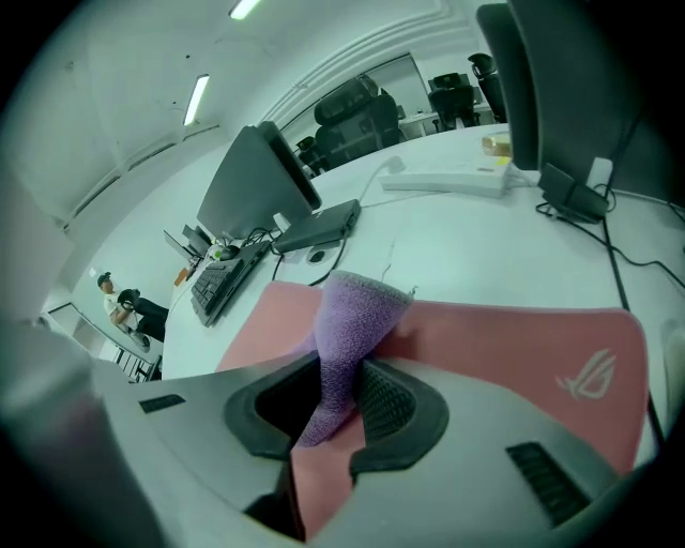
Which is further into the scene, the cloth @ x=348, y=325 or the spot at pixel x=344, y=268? My answer is the spot at pixel x=344, y=268.
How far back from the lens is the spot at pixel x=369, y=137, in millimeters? 696 mm.
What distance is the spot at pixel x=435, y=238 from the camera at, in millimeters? I'd estimate 168 mm.
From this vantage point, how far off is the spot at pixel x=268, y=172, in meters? The spot at pixel x=268, y=172 sits about 0.295 m away.
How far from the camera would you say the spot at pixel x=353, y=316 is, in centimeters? Its depth is about 8.5 cm.
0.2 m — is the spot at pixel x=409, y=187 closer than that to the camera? No.
